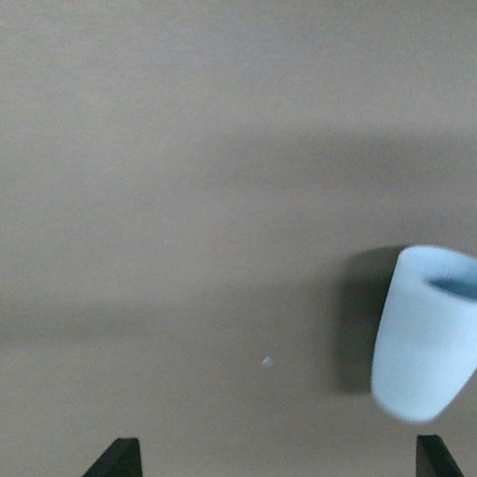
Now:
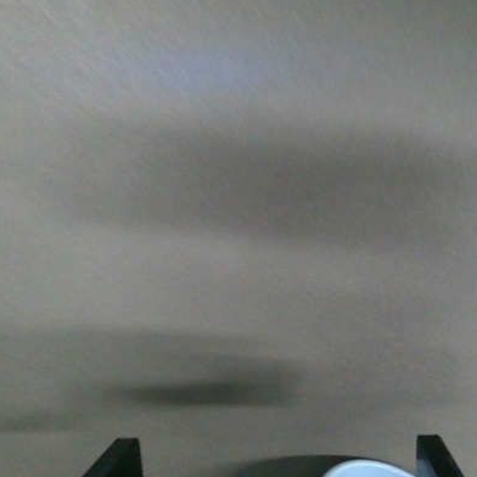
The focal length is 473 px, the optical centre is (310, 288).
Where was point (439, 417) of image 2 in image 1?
[476, 215]
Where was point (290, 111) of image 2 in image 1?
[355, 21]
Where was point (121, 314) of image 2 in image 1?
[274, 161]
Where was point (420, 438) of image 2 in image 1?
on the gripper
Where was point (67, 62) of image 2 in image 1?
[237, 16]
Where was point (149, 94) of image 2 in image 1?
[279, 26]
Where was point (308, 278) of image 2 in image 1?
[378, 124]
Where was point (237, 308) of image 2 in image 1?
[339, 149]
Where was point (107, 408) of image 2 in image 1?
[271, 223]
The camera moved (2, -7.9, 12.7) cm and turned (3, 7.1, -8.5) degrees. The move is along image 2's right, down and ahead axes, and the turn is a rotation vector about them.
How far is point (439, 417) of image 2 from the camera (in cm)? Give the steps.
Same point in image 1: (476, 215)
Lens distortion: small
Corrected for the turn = (476, 215) rotated by (-3, -7.1, 8.5) degrees = (419, 262)
Disparity in y = 262 − 417 = -155 px
Pixels from centre = 262 − 288 = -26 px
Depth = (focal length × move down − pixels from centre × move ahead) / disparity = (473 × (-7.9) − (-26) × 12.7) / (-155) = (-3736.7 − (-330.2)) / (-155) = -3406.5 / (-155) = 22.0 cm
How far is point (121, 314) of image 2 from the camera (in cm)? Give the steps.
Same point in image 1: (274, 161)
Lens distortion: small
Corrected for the turn = (274, 161) rotated by (-3, -7.1, 8.5) degrees = (233, 177)
Disparity in y = 177 − 314 = -137 px
Pixels from centre = 177 − 288 = -111 px
Depth = (focal length × move down − pixels from centre × move ahead) / disparity = (473 × (-7.9) − (-111) × 12.7) / (-137) = (-3736.7 − (-1409.7)) / (-137) = -2327 / (-137) = 17.0 cm
